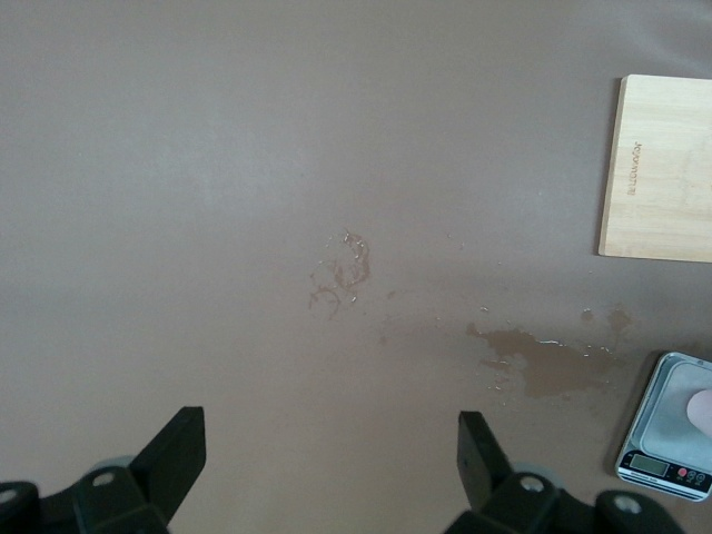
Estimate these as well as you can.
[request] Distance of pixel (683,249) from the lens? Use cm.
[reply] 59.4 centimeters
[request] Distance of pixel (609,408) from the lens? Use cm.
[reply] 63.5 centimeters
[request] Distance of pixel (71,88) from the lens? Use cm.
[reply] 56.7 centimeters
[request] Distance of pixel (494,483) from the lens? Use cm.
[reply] 11.3 centimeters
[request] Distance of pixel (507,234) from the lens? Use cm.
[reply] 59.9 centimeters
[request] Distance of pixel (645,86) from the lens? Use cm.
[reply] 56.7 centimeters
